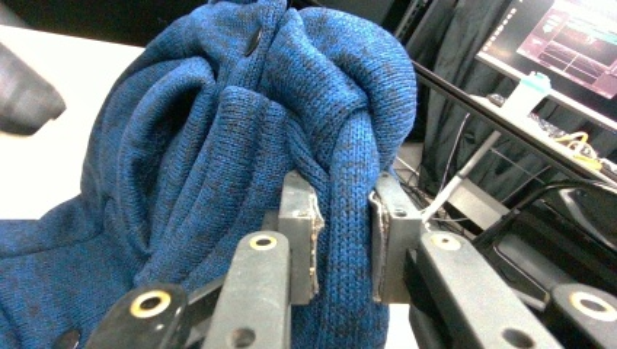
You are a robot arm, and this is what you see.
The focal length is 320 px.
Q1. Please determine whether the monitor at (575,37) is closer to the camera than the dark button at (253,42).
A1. No.

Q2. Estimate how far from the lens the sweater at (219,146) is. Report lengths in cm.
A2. 10.9 centimetres.

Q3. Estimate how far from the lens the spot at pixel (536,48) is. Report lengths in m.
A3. 1.249 metres.

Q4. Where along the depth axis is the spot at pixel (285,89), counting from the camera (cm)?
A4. 10.3 centimetres.

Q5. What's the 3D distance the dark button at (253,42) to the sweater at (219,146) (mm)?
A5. 46 millimetres.

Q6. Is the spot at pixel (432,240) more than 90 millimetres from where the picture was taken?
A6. No.

